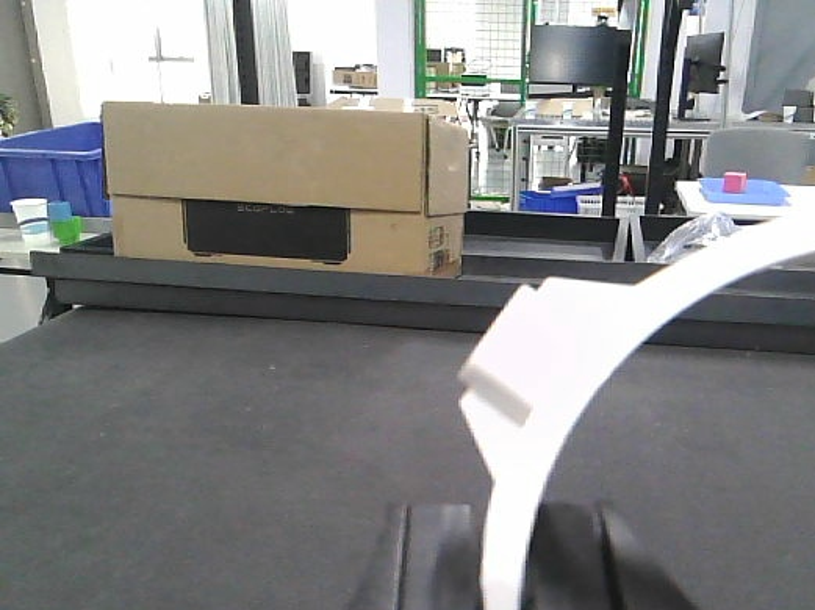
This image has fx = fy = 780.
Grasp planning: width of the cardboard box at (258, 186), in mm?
213 millimeters
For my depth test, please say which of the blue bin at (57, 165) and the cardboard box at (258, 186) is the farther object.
The blue bin
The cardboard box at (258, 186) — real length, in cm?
50 centimeters
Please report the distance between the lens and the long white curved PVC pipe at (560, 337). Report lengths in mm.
115 millimeters
